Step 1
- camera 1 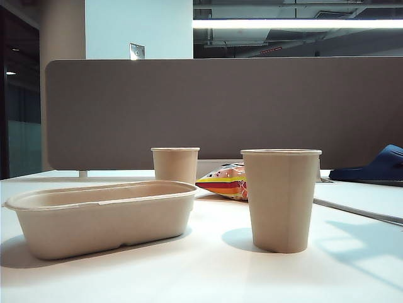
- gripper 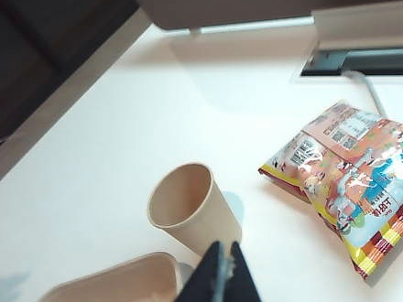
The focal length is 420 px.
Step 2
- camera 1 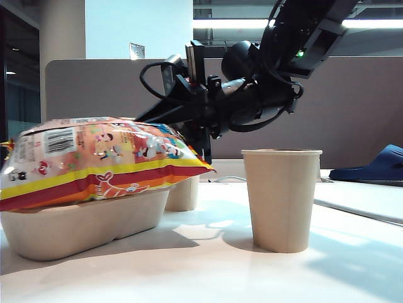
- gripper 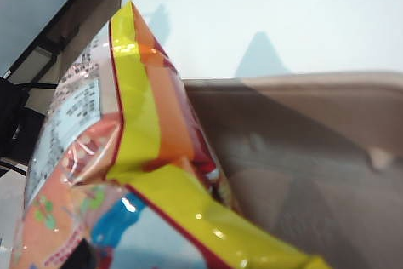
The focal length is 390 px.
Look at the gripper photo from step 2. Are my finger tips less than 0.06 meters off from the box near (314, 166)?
Nope
